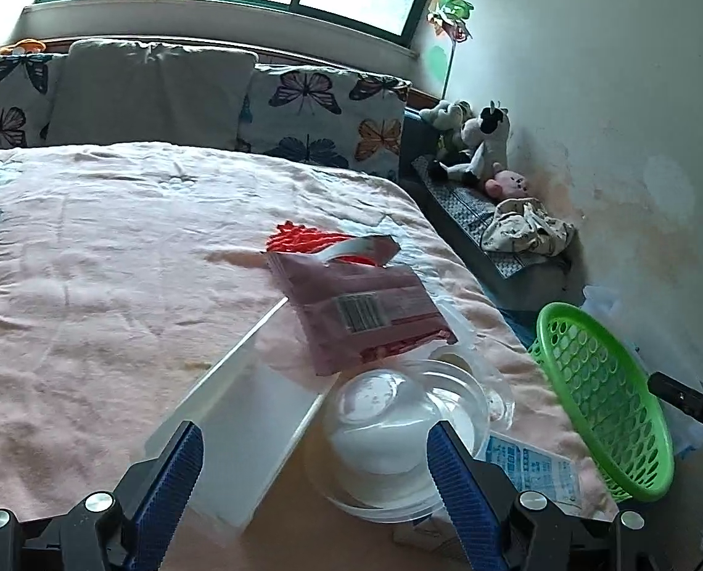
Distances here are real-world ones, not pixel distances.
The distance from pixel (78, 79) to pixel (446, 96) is 149 cm.
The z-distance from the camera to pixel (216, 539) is 13 cm.
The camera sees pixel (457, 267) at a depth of 43 cm.
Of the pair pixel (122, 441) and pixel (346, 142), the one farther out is pixel (346, 142).
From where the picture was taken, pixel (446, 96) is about 159 cm away.
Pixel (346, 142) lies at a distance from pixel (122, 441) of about 113 cm.
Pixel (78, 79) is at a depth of 76 cm.
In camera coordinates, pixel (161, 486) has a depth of 7 cm.
